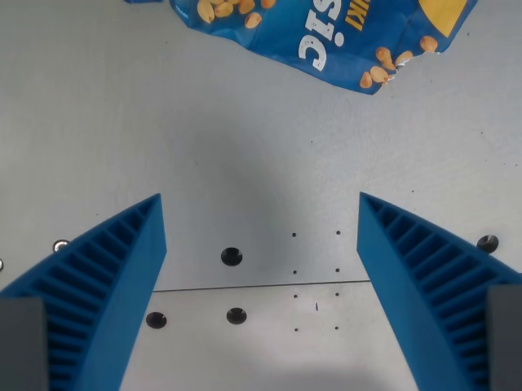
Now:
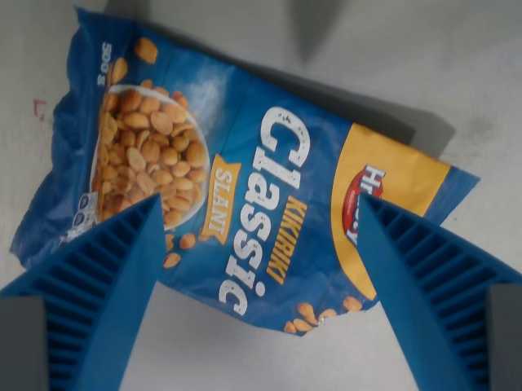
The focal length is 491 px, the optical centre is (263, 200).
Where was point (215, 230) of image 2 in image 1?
out of view
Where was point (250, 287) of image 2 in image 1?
[329, 39]
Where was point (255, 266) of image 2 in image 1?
[334, 17]
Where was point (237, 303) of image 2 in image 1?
[316, 57]
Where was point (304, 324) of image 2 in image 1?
[381, 72]
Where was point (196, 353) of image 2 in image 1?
[271, 131]
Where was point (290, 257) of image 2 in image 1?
[369, 3]
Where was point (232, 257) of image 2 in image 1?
[311, 11]
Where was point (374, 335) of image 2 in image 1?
[439, 106]
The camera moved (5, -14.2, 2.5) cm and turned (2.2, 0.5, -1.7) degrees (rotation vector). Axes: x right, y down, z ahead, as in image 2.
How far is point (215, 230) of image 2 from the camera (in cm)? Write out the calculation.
In image 1: out of view, so can't triangulate
Depth by eye ≈ 29.3 cm
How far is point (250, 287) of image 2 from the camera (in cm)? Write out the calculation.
In image 1: (329, 39)
Lens distortion: small
With the camera's turn undone = (329, 39) rotated by (-2.2, -0.5, 1.7) degrees = (328, 62)
Disparity in y = 62 - 287 = -225 px
Pixels from centre = 62 - 200 = -138 px
Depth = (focal length · move down - pixels from centre · move ahead) / disparity = (491 · (-14.2) - (-138) · 2.5) / (-225) = (-6972.2 - (-345)) / (-225) = -6627.2 / (-225) = 29.5 cm
